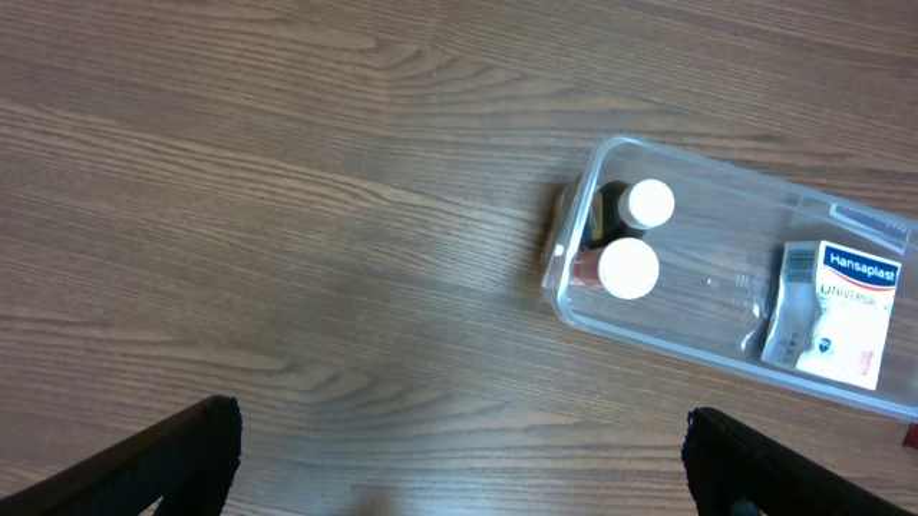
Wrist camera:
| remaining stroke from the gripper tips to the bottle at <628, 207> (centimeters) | 20.4 |
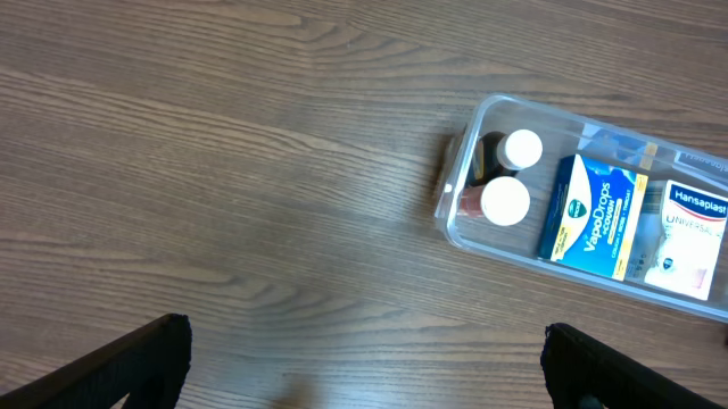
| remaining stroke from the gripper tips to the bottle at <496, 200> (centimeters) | 16.6 |
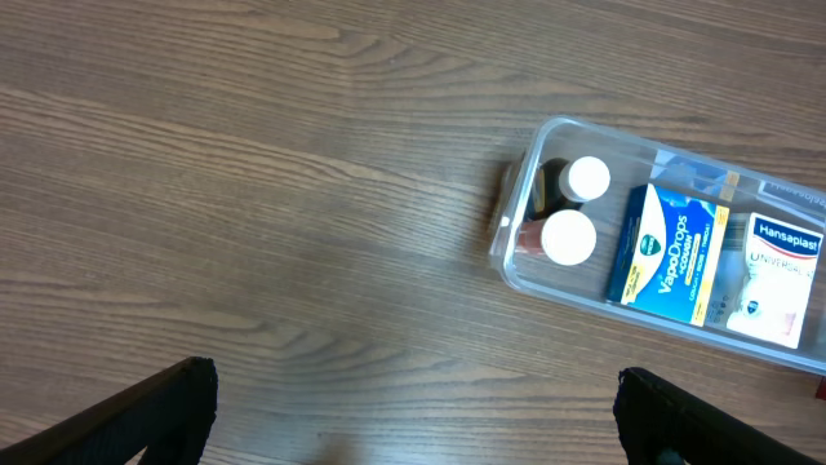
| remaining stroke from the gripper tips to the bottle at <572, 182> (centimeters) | 20.3 |
